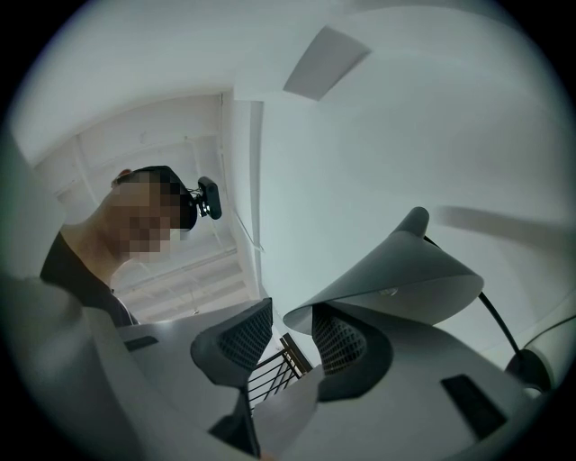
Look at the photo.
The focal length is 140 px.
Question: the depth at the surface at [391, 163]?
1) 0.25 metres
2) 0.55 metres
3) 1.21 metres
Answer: 1)

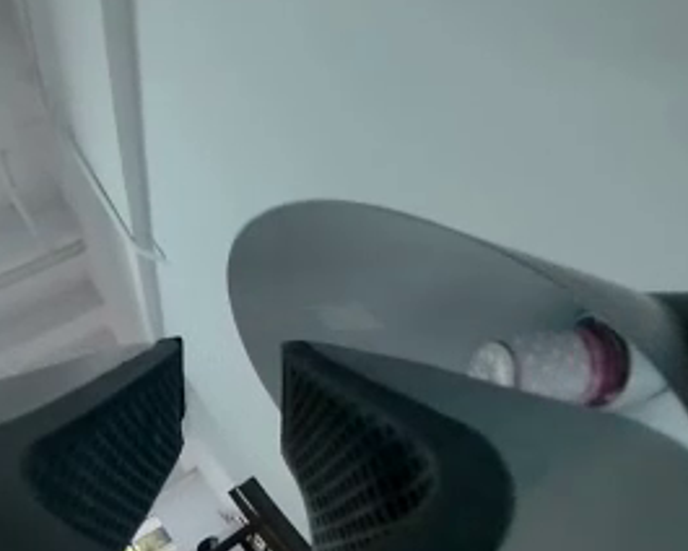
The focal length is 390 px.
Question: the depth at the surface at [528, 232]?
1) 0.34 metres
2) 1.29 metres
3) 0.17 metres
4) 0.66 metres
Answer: 1)

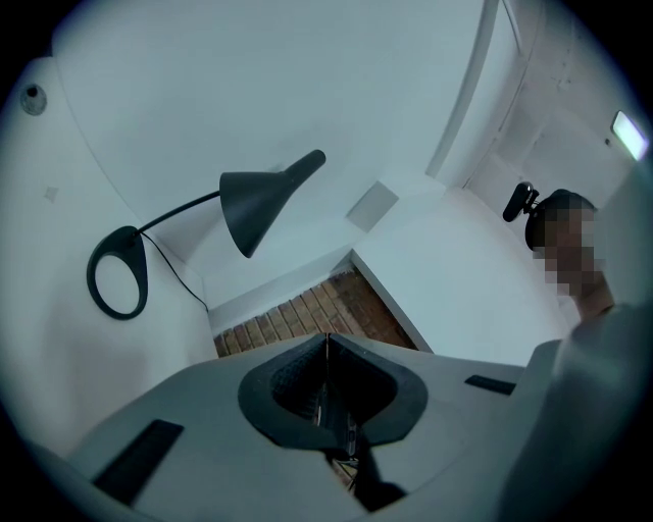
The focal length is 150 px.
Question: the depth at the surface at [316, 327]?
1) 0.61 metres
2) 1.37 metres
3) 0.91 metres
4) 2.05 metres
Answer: 1)

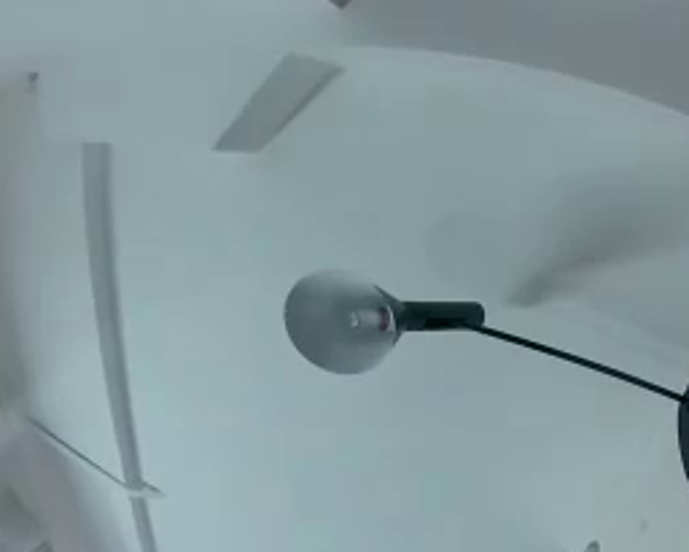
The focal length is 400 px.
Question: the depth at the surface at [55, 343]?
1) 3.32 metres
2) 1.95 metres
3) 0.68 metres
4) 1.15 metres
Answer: 4)

